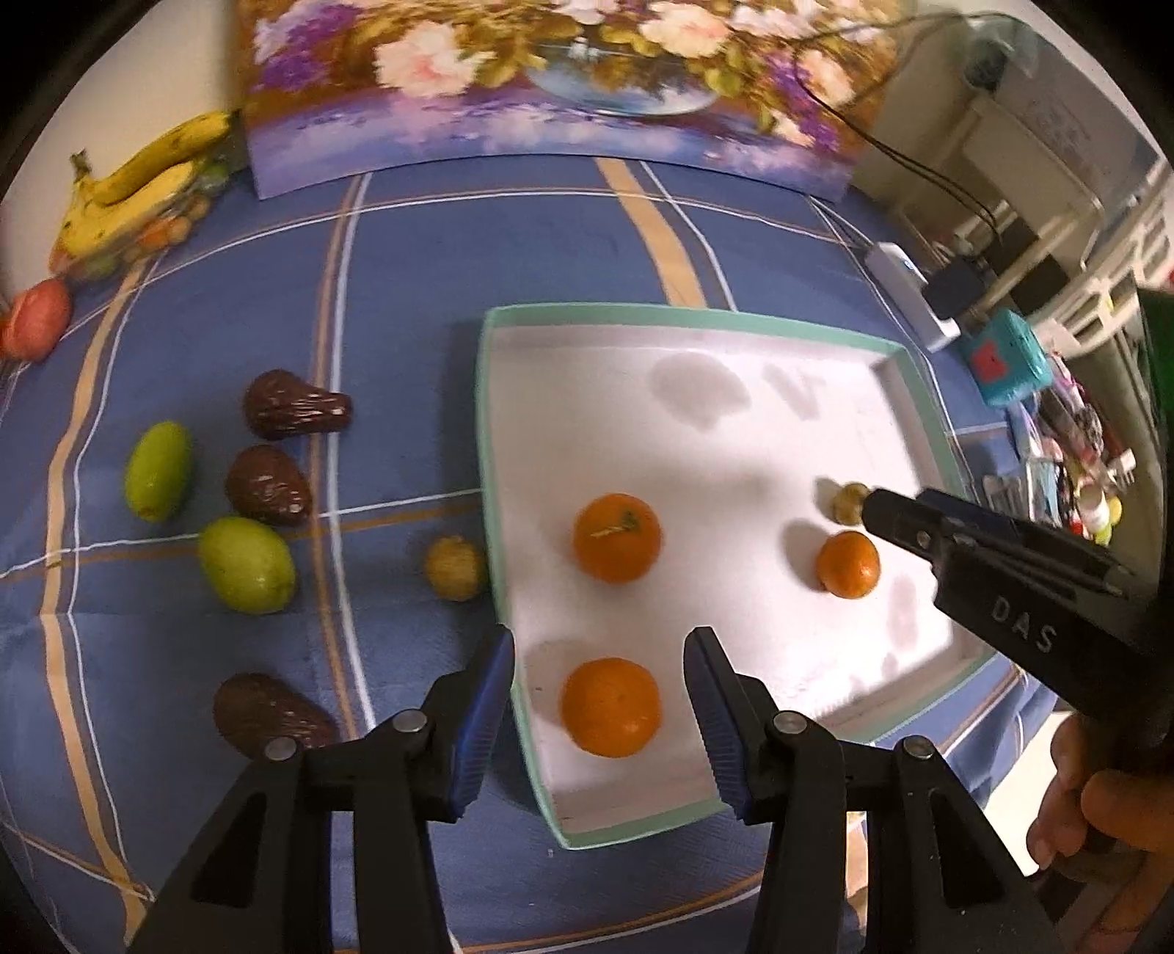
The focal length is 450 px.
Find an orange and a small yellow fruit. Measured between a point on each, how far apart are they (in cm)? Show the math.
Orange: pixel (617, 528), depth ~ 16.7 cm
Small yellow fruit: pixel (454, 564), depth ~ 16.3 cm
Offset across the image ~ 6.3 cm
Depth offset = 16.7 - 16.3 = 0.4 cm
Straight-line distance = sqrt(offset across the image**2 + depth offset**2) = sqrt(6.3**2 + 0.4**2) = 6.3 cm
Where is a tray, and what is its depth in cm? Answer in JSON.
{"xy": [735, 422], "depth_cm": 23.2}
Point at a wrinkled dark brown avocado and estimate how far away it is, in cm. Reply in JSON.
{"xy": [283, 405], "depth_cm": 16.2}
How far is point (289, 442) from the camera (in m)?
0.181
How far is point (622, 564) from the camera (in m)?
0.169
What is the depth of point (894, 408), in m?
0.270
